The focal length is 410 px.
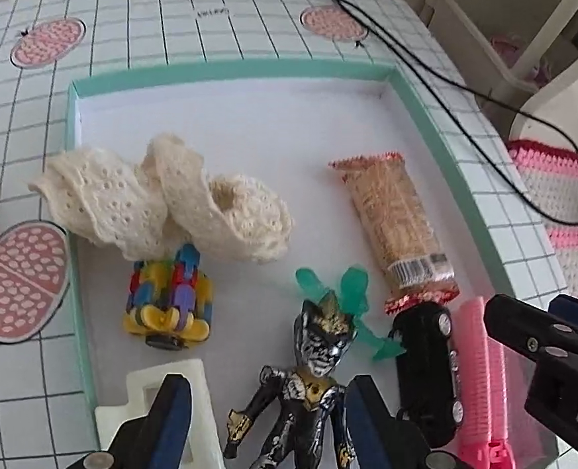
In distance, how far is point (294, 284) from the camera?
255 mm

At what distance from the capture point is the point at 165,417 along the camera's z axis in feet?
0.29

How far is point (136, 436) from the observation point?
3.17 inches

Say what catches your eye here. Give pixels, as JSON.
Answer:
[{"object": "colourful block toy", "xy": [170, 299]}, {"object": "snack pack", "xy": [392, 225]}, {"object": "teal-rimmed white tray", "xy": [228, 72]}]

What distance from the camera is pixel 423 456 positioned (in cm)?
7.0
